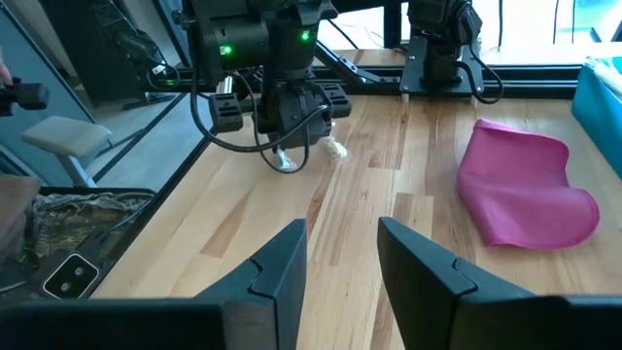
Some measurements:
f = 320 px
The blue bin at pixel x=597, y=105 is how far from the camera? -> ~38.8 cm
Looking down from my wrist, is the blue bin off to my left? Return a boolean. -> false
